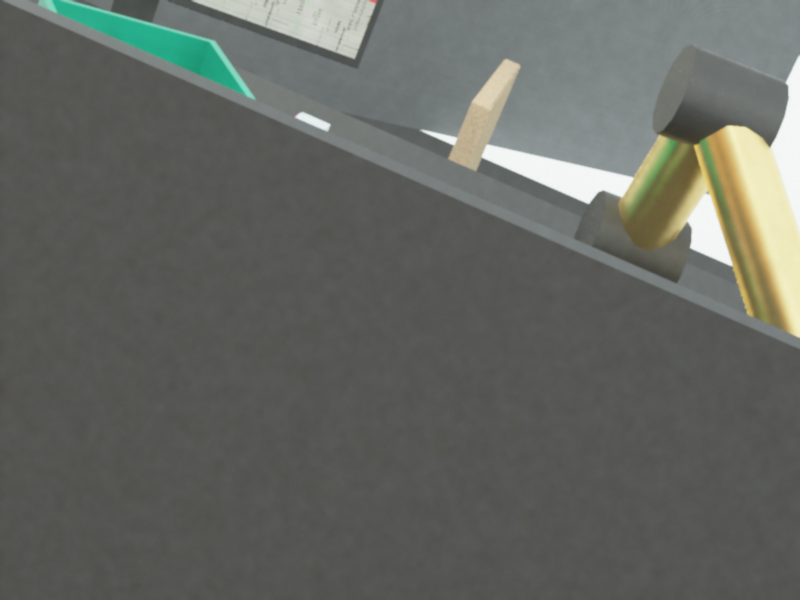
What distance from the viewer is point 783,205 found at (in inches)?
53.47

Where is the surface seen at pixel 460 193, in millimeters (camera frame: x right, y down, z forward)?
(32, -57, 789)

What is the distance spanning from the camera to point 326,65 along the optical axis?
5611 mm

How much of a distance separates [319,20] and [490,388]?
1.228 meters

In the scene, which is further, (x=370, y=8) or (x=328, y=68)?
(x=328, y=68)

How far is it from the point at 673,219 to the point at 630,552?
2.262ft

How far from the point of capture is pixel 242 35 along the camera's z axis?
539.5 cm

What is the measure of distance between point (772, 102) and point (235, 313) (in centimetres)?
72.1

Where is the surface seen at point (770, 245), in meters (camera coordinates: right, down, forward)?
(0.335, -0.049, 1.346)

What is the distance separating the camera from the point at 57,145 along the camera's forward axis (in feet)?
2.657

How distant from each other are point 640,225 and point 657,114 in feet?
0.380

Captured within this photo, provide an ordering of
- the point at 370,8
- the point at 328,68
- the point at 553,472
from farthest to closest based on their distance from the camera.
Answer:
the point at 328,68, the point at 370,8, the point at 553,472

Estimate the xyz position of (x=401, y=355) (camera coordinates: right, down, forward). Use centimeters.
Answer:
(0.1, 3.0, 81.0)

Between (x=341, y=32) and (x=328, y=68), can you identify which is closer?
(x=341, y=32)

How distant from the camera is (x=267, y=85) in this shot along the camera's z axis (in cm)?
225.2

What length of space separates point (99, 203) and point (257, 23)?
3.847 feet

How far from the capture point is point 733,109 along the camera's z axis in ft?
4.461

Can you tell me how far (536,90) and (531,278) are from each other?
5.411 m

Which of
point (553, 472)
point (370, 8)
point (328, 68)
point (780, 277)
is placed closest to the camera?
point (553, 472)

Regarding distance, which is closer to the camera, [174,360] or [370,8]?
[174,360]

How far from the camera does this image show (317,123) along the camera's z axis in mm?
1830

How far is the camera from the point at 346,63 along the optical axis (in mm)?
1979

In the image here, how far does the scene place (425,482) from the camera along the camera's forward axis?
0.831m
